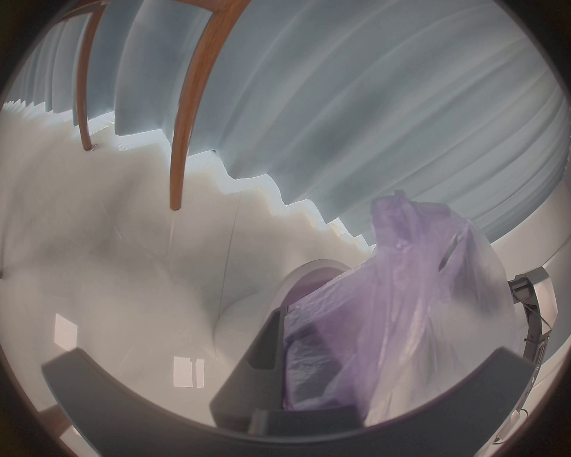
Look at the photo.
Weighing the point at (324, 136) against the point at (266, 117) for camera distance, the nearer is the point at (266, 117).
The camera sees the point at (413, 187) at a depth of 19.5 inches.
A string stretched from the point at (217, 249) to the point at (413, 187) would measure 28.6 inches.
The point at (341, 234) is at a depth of 29.5 inches.
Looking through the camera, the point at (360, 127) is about 12.2 inches away.
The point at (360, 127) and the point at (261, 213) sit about 14.7 inches from each other.
